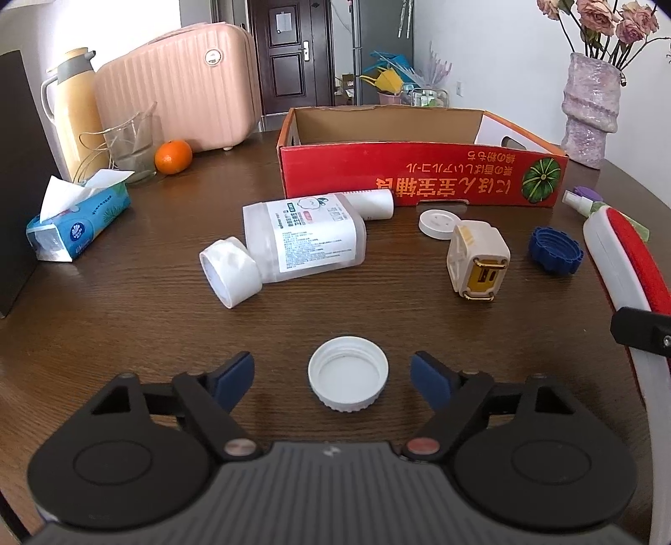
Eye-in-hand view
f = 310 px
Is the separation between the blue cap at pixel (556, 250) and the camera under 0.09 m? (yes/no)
No

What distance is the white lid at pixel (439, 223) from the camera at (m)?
Approx. 0.272 m

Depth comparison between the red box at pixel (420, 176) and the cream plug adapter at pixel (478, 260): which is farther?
The red box

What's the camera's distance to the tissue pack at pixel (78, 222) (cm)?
Approx. 27.5 cm

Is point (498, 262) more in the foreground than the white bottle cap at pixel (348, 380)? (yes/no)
No

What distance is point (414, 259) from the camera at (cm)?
Approx. 24.7 cm

